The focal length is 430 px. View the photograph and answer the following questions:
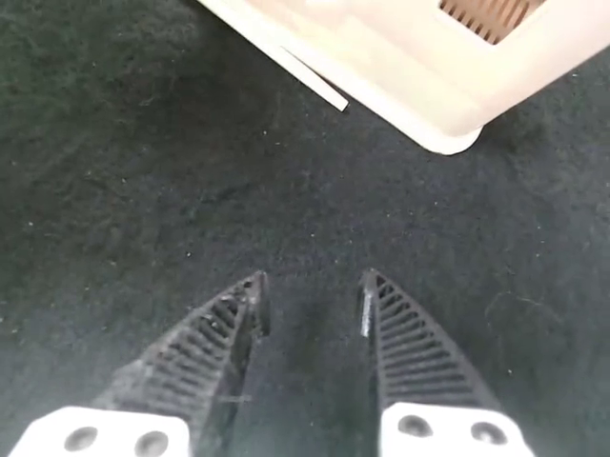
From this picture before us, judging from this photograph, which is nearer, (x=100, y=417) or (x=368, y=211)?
(x=100, y=417)

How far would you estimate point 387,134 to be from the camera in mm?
178

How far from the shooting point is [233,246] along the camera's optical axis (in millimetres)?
155

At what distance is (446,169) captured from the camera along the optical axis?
0.18 m

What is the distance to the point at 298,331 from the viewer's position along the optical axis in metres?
0.15

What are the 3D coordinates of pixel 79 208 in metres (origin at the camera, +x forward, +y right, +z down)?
(0.148, -0.075, -0.005)

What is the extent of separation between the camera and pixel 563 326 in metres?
0.17

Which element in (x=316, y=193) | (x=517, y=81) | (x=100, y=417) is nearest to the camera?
(x=100, y=417)

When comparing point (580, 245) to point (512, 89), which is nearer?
point (512, 89)

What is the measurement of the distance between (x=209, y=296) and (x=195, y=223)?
0.087 ft

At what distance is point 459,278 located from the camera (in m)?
0.17

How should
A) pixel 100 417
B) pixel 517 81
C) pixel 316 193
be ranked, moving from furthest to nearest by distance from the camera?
1. pixel 316 193
2. pixel 517 81
3. pixel 100 417

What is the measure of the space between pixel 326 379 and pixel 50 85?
0.14 metres

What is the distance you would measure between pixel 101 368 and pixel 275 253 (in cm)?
6.8

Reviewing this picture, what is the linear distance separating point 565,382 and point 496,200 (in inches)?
2.99

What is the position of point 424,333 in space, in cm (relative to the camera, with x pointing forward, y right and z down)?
(10.4, 3.0, 2.7)

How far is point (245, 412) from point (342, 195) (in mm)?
85

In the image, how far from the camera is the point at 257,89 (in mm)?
171

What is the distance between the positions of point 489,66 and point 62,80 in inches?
5.74

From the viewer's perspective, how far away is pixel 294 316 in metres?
0.15

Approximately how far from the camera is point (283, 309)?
154 millimetres

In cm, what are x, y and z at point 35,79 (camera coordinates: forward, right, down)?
(15.5, -9.4, -5.1)

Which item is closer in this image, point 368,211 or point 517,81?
point 517,81
